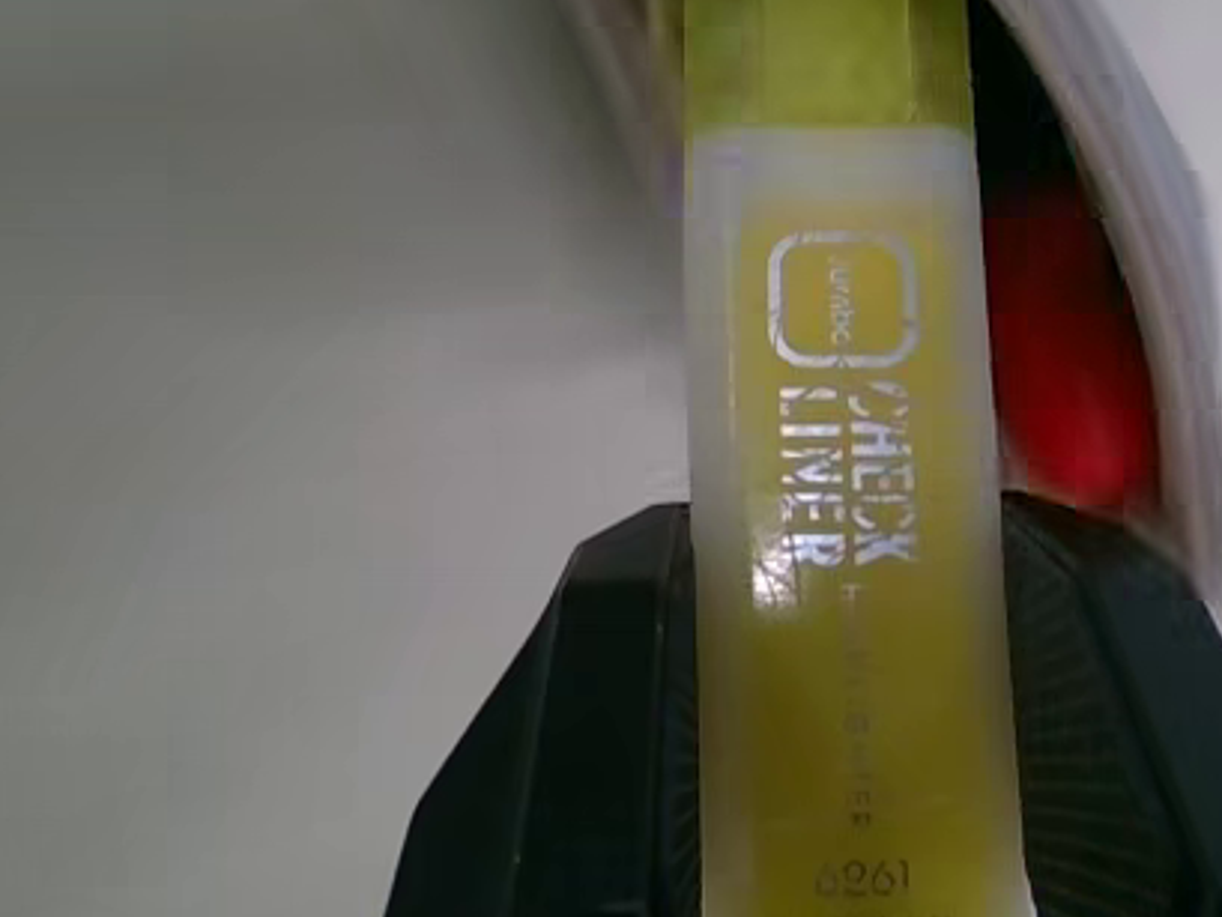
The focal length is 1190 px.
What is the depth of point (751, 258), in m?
0.092
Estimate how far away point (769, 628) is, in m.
0.087
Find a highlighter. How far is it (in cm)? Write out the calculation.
Position in the image: (829, 485)
Endpoints: (693, 472), (997, 464)
Apparent size = √((997 - 693)² + (472 - 464)²) = 304 px
True size ≈ 2.3 cm
Depth = focal length · true size / apparent size = 1190 · 2.3 / 304 = 9.0 cm
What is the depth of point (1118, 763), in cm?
6.5
